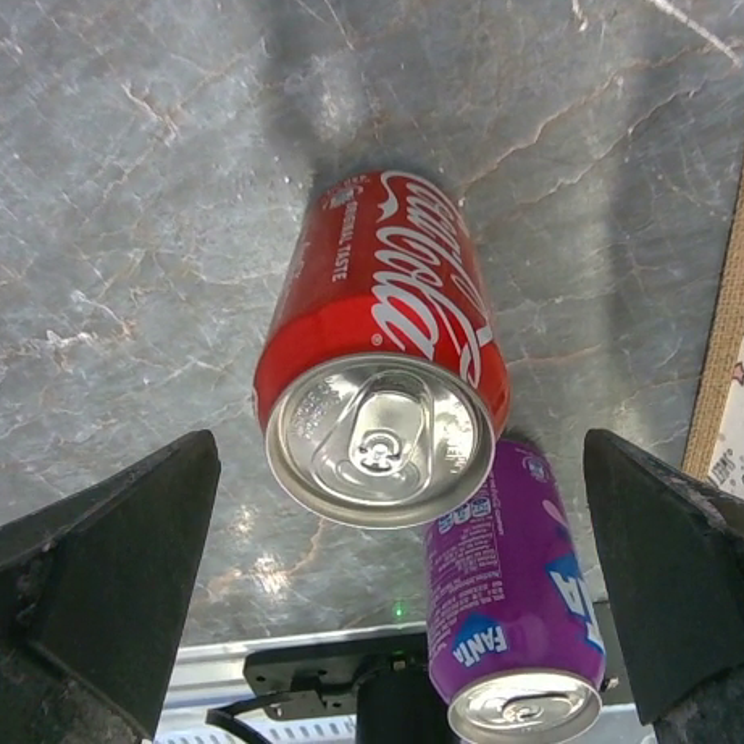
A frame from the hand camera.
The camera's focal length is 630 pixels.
From where the picture was taken, the red aluminium cola can is about 14 cm away.
Measured sideways from the fingers, the position of the beverage located at (517, 651) is 4 cm to the right.
